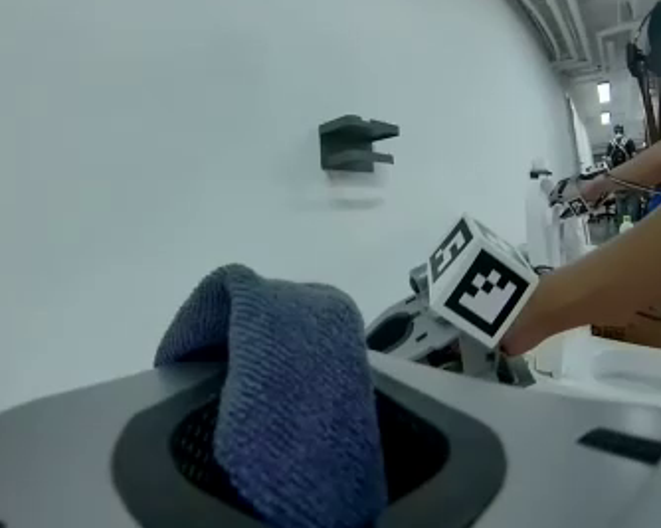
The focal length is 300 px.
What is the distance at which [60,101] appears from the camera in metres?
0.28

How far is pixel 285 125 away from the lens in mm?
544

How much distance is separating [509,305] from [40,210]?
1.782 ft

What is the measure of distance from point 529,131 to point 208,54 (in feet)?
7.27

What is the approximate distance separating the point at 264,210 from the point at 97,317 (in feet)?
1.09

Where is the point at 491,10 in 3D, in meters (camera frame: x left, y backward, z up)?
(-1.100, -1.390, 1.564)

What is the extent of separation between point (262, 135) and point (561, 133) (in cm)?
384.4

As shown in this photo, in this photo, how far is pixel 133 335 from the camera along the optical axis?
1.352 feet

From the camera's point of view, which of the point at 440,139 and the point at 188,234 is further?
the point at 440,139

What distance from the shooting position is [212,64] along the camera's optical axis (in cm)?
42.4

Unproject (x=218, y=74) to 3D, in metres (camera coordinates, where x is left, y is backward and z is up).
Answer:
(0.196, -0.436, 0.333)

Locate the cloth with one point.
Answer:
(291,416)

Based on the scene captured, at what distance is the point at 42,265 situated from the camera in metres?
0.31

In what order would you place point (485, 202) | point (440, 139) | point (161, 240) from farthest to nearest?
1. point (485, 202)
2. point (440, 139)
3. point (161, 240)

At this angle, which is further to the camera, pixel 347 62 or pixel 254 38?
pixel 347 62

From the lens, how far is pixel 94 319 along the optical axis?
36.9cm

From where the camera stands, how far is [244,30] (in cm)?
45.0

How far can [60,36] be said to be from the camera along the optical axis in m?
0.25
